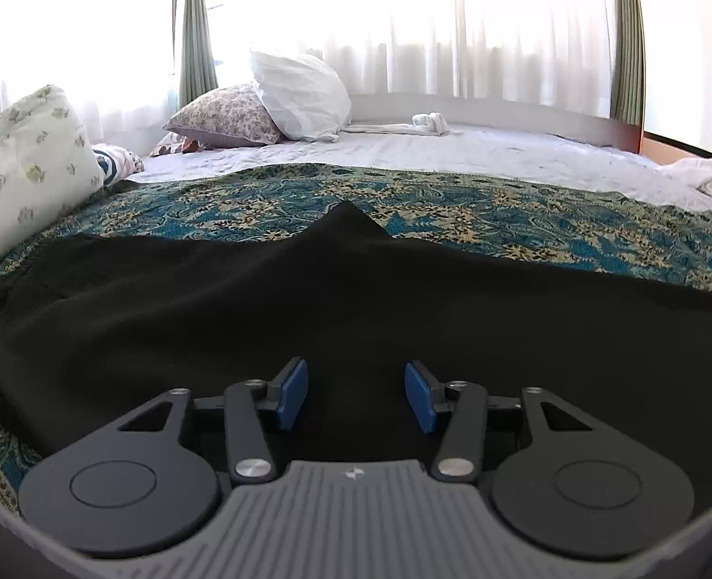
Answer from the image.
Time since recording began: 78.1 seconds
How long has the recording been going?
78.1 seconds
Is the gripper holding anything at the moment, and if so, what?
No, the gripper isn't holding anything.
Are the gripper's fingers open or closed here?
open
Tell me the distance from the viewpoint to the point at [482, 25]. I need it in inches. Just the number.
46.4
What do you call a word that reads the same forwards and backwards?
a palindrome
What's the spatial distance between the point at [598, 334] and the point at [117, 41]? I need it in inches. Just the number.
76.9
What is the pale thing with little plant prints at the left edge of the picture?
a pillow
